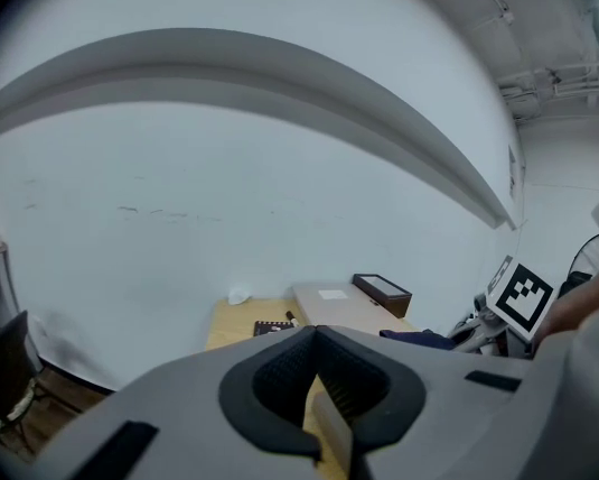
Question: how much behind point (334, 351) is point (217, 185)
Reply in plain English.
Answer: Roughly 38.7 centimeters.

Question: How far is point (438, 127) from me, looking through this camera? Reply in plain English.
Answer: Point (438, 127) sits about 46.8 centimeters away.

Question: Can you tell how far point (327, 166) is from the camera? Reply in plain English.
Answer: The camera is 54.5 centimeters from point (327, 166).

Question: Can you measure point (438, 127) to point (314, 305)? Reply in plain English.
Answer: That's roughly 80.1 centimeters.

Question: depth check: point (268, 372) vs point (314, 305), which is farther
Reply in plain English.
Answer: Point (314, 305) sits farther back.

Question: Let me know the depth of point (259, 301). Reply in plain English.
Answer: Estimated at 53.8 centimeters.

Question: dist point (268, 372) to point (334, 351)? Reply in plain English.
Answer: My estimate is 3.9 centimeters.

